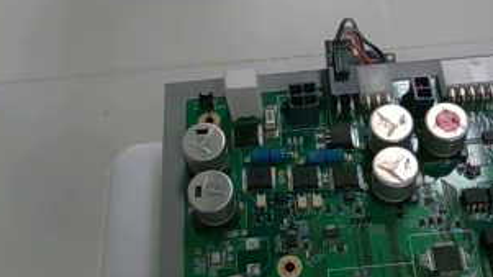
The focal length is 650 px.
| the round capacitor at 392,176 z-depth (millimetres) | 244 |
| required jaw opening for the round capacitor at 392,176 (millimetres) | 17 |
